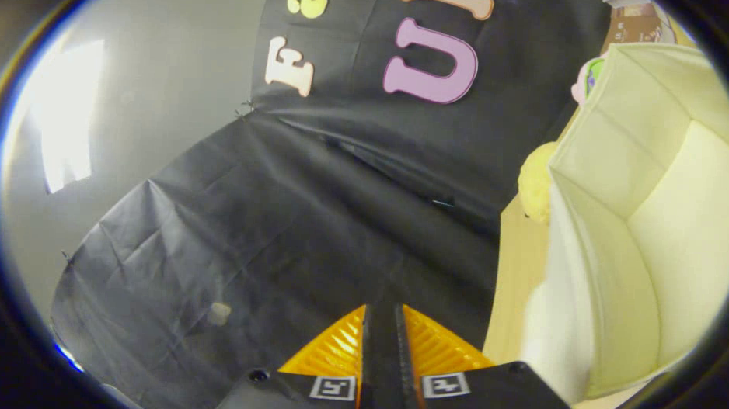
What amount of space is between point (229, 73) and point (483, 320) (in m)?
1.982

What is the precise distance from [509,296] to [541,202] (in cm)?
24.7

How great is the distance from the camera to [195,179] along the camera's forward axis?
103.3 centimetres

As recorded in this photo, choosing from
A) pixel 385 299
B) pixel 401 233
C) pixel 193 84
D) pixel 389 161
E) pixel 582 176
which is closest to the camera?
pixel 582 176

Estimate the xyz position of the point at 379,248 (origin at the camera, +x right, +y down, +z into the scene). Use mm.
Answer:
(49, 169, 834)

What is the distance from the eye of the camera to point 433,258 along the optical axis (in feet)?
2.716

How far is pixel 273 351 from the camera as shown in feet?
1.893

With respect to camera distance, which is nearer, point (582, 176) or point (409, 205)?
point (582, 176)

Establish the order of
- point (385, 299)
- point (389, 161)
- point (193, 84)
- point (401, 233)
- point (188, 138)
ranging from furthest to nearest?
1. point (188, 138)
2. point (193, 84)
3. point (389, 161)
4. point (401, 233)
5. point (385, 299)

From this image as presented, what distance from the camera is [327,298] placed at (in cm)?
71.4

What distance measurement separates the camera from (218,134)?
1.242 metres

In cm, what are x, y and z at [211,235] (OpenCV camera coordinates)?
(-58.7, 13.3, 84.1)

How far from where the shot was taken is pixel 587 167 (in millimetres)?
199

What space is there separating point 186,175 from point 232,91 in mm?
750

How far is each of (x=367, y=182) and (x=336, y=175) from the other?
5.35 inches

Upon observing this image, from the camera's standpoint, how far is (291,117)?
119.9 centimetres

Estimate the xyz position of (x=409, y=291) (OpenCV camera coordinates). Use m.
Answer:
(0.137, 0.310, 0.738)

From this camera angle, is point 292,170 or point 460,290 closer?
point 460,290

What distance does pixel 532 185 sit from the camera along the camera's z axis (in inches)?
16.17

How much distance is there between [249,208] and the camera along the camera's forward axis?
925mm

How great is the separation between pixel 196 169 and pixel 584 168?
1415 millimetres

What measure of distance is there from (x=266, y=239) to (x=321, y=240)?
195 mm

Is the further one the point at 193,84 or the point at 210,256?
the point at 193,84
